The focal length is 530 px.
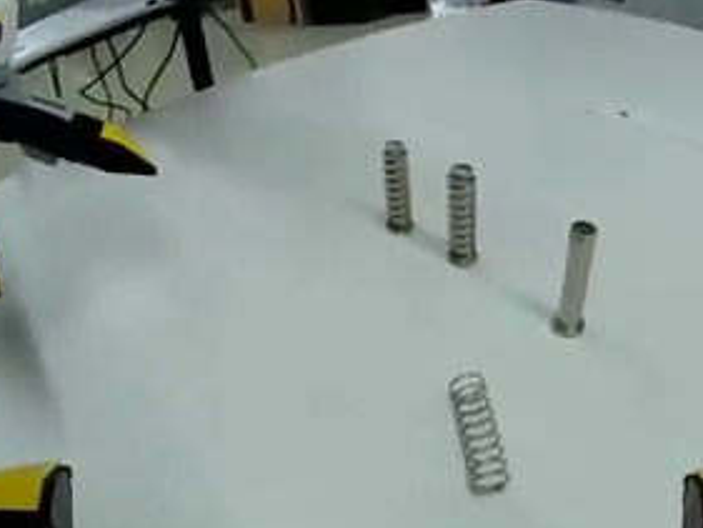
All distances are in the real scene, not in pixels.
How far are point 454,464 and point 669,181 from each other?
287 millimetres

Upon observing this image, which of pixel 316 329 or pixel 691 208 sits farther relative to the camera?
pixel 691 208

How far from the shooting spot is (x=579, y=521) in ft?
0.539

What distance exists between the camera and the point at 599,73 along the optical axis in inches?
22.30

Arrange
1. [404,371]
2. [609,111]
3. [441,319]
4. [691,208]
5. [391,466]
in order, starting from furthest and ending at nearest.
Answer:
[609,111]
[691,208]
[441,319]
[404,371]
[391,466]

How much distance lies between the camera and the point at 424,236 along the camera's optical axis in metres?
0.325

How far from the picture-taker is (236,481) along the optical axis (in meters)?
0.199

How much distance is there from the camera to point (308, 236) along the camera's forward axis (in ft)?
1.119

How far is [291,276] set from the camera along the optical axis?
30.8 centimetres

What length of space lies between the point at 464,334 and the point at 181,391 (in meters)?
0.140

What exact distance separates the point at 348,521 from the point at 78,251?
0.968ft

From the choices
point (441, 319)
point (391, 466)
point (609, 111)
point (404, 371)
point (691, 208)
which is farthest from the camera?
point (609, 111)

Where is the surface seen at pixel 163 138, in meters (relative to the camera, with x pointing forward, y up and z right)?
(0.539, 0.135, -0.204)

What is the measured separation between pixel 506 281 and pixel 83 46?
1.628 ft

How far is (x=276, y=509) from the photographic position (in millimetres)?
188

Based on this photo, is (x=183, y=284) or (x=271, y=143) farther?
(x=271, y=143)

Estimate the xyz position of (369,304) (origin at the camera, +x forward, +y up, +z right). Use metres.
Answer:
(0.280, -0.021, 0.009)

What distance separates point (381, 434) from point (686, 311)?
6.77 inches

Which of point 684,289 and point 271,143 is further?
point 271,143

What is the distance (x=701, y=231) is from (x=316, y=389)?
262mm

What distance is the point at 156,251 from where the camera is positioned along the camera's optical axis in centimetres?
34.9

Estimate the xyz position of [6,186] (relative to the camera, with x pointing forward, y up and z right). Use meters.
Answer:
(0.511, 0.086, -0.398)

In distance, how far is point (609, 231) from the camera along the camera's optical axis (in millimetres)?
306
